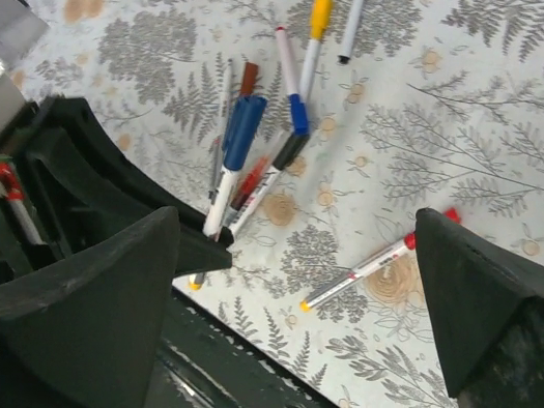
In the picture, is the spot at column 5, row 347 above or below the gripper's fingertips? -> below
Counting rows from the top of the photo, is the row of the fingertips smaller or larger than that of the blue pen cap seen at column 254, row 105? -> larger
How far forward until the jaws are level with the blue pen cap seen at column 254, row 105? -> 7.6 centimetres
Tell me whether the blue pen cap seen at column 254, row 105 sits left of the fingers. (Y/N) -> Y
